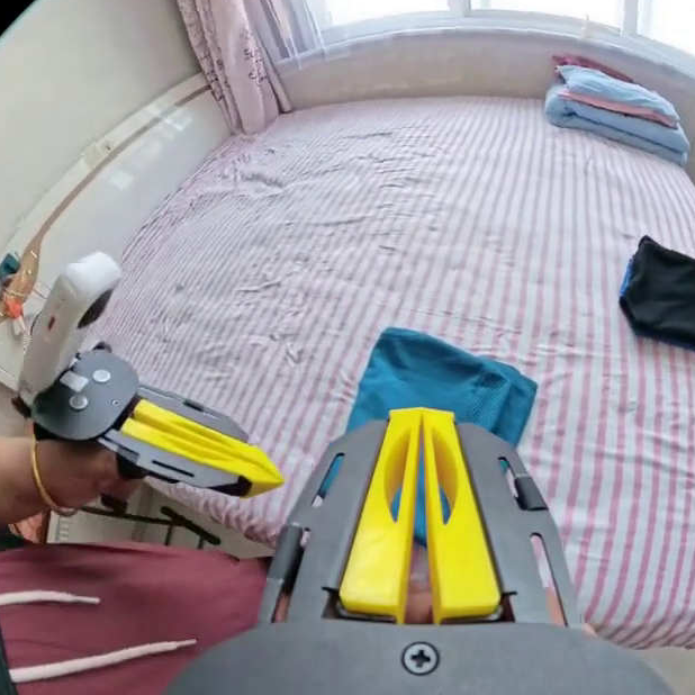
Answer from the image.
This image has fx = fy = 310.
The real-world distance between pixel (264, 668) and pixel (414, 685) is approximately 0.03 m.
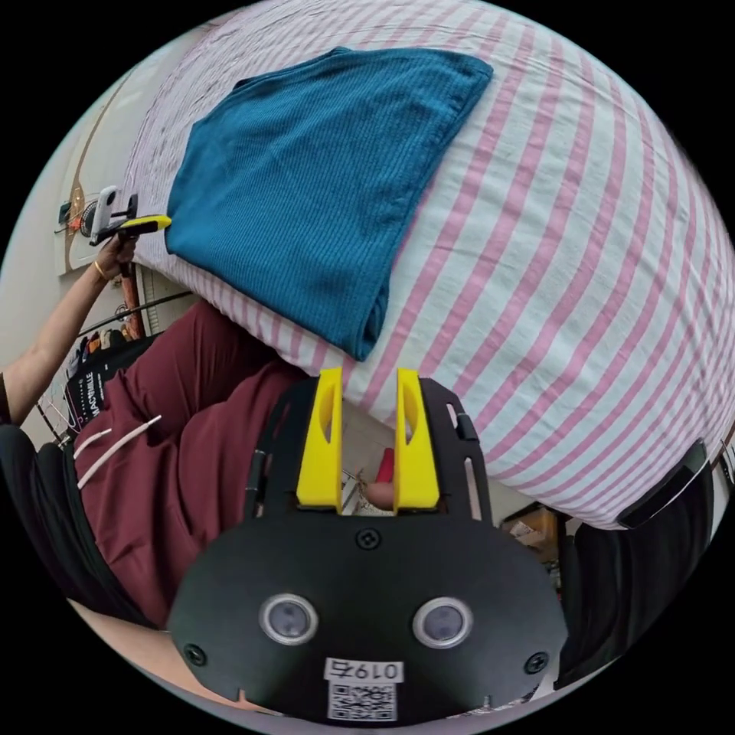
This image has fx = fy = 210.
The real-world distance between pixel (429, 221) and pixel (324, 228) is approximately 0.10 m.
